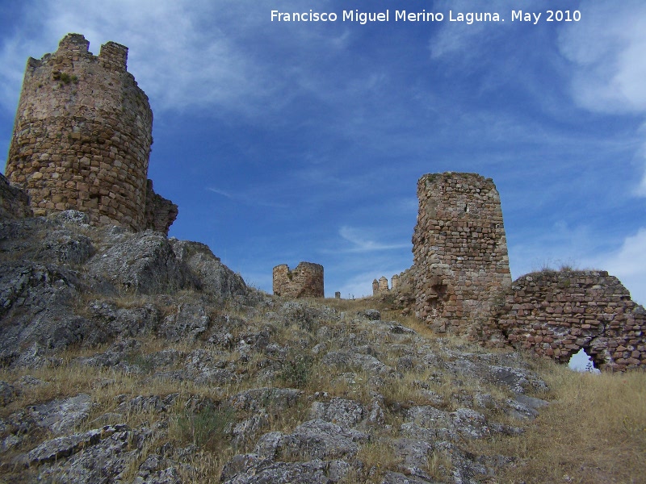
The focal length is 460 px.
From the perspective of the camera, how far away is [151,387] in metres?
5.31

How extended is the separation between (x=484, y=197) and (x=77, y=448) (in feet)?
42.3

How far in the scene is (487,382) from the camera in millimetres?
7184

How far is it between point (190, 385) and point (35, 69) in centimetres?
1092

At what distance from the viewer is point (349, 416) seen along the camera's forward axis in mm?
5156

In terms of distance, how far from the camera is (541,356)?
11648 mm

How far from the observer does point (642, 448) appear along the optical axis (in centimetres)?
445

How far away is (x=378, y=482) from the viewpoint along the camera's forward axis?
153 inches

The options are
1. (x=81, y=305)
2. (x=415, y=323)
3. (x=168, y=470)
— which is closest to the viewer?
(x=168, y=470)

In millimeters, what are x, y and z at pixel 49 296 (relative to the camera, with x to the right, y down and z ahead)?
(-4100, 817, 6898)

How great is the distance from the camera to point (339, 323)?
9.88 m

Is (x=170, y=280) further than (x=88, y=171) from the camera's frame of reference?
No

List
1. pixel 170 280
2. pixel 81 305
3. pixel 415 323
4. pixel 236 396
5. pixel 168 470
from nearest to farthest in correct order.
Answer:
pixel 168 470
pixel 236 396
pixel 81 305
pixel 170 280
pixel 415 323

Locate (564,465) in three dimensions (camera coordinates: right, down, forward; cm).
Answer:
(231, 214, 440)

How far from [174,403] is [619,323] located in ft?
37.8

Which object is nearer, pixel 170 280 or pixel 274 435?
pixel 274 435

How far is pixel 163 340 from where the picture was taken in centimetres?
697

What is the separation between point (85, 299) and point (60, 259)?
1636mm

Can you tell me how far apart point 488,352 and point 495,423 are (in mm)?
4882

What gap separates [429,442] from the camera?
4711 millimetres

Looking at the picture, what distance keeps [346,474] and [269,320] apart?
4.83 metres

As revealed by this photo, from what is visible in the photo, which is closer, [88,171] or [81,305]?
[81,305]

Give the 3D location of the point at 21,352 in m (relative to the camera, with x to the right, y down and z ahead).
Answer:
(-3.89, 1.42, 5.93)
